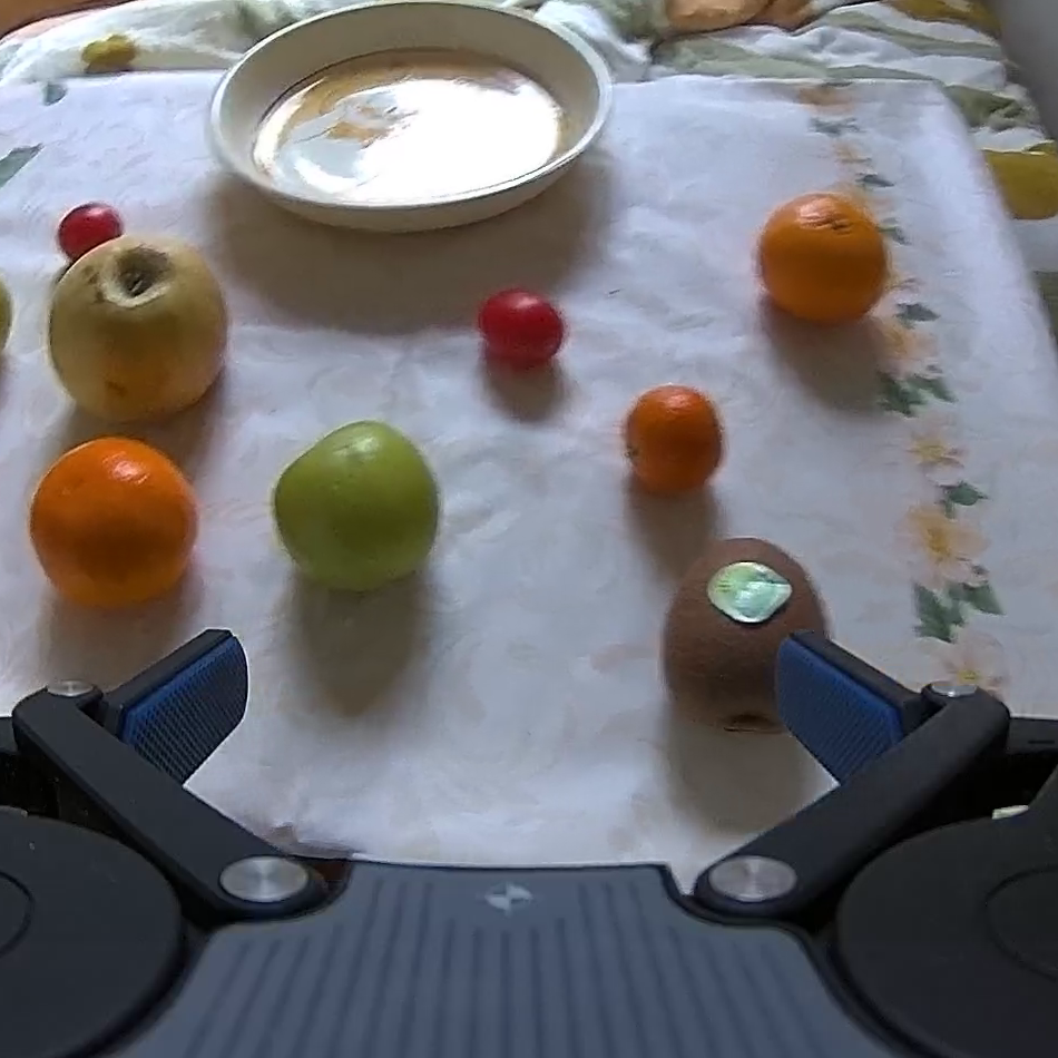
Question: Asked which side of the large yellowish apple near x=137, y=317 the green apple near x=354, y=503 is on, which answer would be a lie, right or left?
Answer: Left

Question: If a curtain were drawn across the photo starting from the right edge, would the green apple near x=354, y=503 be hidden before the centre is?
Answer: No

